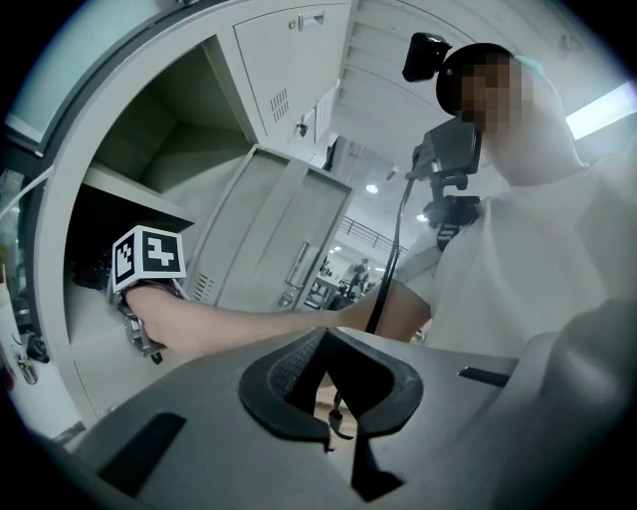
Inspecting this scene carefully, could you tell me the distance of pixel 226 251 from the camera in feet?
0.912

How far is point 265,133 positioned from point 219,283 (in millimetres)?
352

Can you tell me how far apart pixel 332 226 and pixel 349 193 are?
82 millimetres

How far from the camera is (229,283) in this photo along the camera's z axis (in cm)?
27.5

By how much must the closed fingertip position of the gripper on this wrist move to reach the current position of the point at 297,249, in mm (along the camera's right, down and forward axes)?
(-55, -62, 186)

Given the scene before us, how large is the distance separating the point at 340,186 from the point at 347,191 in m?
0.018

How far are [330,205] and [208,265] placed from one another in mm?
287

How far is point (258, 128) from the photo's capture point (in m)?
0.257

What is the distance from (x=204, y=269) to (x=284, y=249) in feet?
0.590

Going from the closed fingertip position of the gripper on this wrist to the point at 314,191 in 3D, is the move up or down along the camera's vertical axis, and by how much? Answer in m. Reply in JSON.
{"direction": "up", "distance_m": 0.185}

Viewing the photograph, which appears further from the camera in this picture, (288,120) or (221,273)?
(288,120)

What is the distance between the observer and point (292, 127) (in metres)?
0.366

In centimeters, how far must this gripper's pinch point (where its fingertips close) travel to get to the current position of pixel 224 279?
26.3

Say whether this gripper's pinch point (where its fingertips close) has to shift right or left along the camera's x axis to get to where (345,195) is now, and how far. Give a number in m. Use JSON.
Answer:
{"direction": "right", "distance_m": 0.045}

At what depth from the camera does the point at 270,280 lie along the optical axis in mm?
288

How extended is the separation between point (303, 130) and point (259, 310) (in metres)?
0.494

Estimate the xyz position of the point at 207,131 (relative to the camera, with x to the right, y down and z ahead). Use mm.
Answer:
(-323, -349, 296)

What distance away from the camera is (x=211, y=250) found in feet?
0.904

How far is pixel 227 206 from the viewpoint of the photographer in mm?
282

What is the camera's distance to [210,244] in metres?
0.276

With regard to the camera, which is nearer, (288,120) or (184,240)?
(184,240)

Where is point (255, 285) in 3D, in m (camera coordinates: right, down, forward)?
(-0.131, 0.063, 0.283)

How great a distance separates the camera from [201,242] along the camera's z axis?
0.892ft

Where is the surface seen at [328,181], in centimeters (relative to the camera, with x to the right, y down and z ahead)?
(1.8, -15.5, 30.5)
